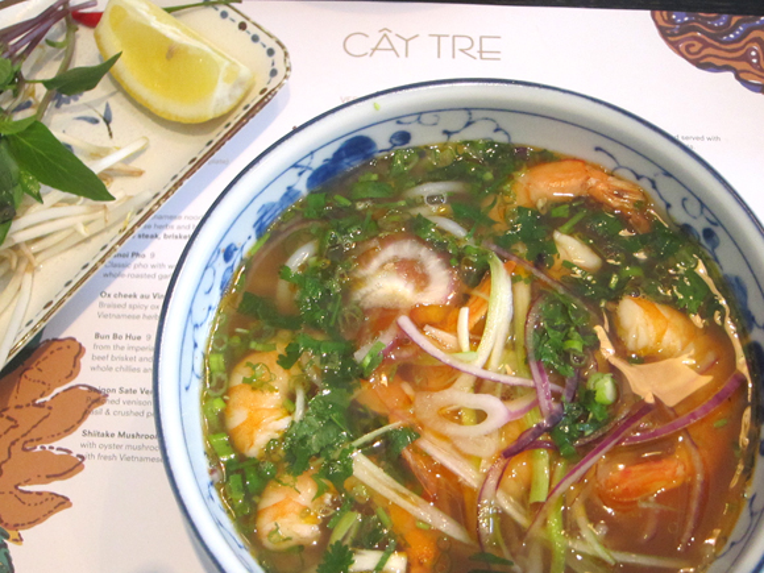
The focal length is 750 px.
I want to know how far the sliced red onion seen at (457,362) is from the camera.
24.0 centimetres.
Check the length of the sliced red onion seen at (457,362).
5.7 centimetres.
